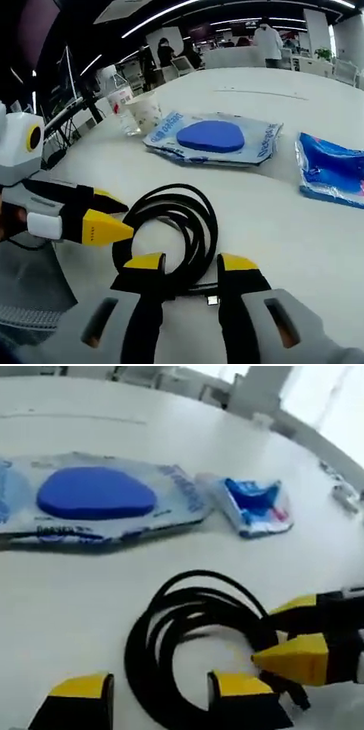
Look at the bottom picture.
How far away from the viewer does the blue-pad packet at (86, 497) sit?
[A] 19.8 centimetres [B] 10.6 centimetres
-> [A] 19.8 centimetres
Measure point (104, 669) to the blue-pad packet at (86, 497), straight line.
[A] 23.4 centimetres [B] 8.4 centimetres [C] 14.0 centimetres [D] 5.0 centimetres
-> [C] 14.0 centimetres
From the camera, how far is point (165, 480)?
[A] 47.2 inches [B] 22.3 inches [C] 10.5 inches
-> [C] 10.5 inches
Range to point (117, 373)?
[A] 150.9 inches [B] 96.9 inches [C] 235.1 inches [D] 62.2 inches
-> [B] 96.9 inches
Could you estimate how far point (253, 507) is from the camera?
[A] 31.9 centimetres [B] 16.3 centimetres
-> [A] 31.9 centimetres
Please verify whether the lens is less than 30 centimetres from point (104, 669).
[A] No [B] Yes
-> [B] Yes
